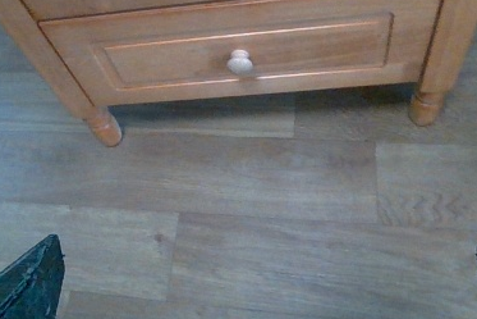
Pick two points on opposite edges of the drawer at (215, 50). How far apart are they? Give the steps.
Real span ≈ 36.1 cm
Endpoints: (69, 65), (431, 30)
Apparent span = √((431 − 69)² + (65 − 30)²) = 364 px
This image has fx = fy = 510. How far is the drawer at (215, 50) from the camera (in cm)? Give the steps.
Depth = focal length × real span / apparent span = 510 × 36.1 / 364 = 50.6 cm
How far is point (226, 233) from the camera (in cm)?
62.1
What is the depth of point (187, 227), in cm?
63.5
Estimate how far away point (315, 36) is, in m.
0.483
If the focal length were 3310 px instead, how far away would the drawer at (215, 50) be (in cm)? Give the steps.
Depth = focal length × real span / apparent span = 3310 × 36.1 / 364 = 328.3 cm
